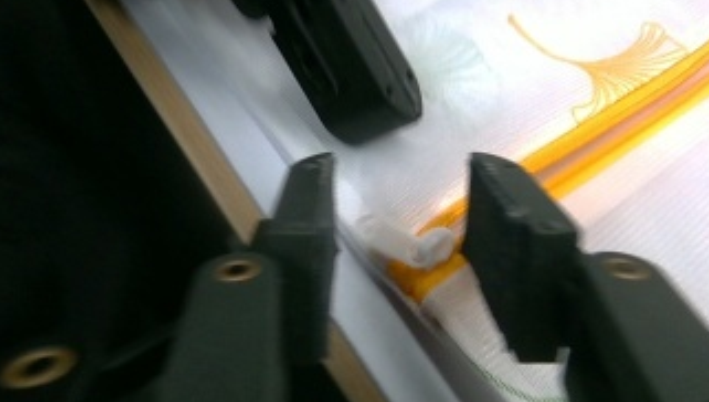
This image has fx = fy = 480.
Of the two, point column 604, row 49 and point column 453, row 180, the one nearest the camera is point column 453, row 180.
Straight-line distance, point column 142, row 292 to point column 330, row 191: 5 inches.
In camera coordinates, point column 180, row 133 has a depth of 6 inches.
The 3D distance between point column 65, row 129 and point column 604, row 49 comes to 9 inches.
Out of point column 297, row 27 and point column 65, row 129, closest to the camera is point column 297, row 27.
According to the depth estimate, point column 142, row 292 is 7 inches from the camera.
